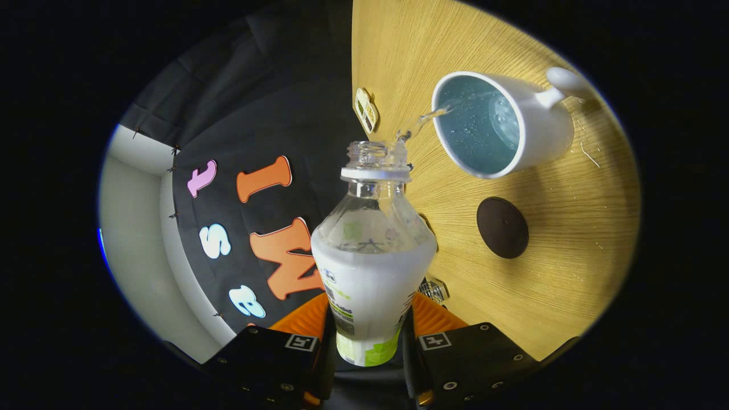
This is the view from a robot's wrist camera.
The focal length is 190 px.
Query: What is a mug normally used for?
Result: Drinking beverages
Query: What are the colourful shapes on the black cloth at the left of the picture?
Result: They are cut-out letters in orange, pink and pale blue.
Query: Please compute the straight-line distance between pixel (301, 186) and pixel (499, 295). Use mm. A rough figure will do. Return JSON.
Result: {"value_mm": 801}
Query: What's the length of the vector from the white label at (370, 273) to the round dark-brown coaster at (502, 227)? Use mm. A rough figure will do. Return JSON.
Result: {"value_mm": 290}
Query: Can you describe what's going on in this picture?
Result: A gripper is holding a clear plastic bottle and pouring liquid from it into a mug that is white outside and blue-green inside. The mug is over a light wood-grain surface with a dark oval piece nearby. On the left, colourful letters are set against a black cloth.
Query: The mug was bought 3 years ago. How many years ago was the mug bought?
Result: The mug was bought 3 years ago.
Query: Compared with the white label at (370, 273), is the round dark-brown coaster at (502, 227) closer to the camera? Return JSON.
Result: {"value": false}
